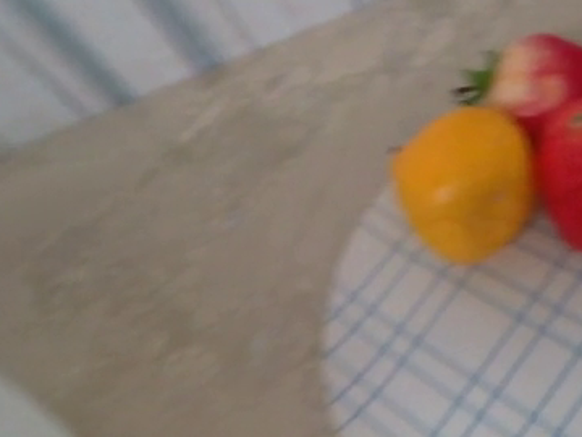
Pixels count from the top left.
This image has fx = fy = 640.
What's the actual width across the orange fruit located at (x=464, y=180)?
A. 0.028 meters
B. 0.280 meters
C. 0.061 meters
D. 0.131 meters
C. 0.061 meters

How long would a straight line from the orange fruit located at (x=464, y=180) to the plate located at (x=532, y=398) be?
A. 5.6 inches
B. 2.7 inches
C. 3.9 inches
C. 3.9 inches

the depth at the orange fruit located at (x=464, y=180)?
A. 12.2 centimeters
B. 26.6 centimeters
B. 26.6 centimeters

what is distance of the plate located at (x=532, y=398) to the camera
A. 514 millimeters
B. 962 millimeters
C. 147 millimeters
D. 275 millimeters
D. 275 millimeters

